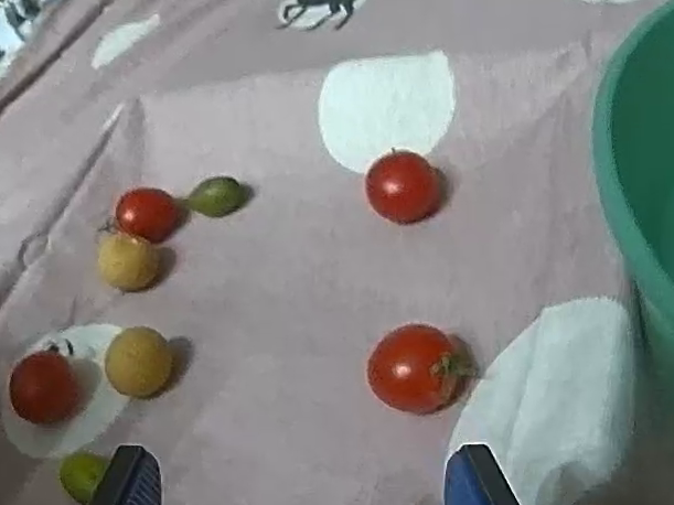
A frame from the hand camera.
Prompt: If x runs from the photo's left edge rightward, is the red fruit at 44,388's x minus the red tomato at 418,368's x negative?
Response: yes

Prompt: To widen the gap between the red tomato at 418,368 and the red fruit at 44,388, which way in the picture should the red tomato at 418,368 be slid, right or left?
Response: right

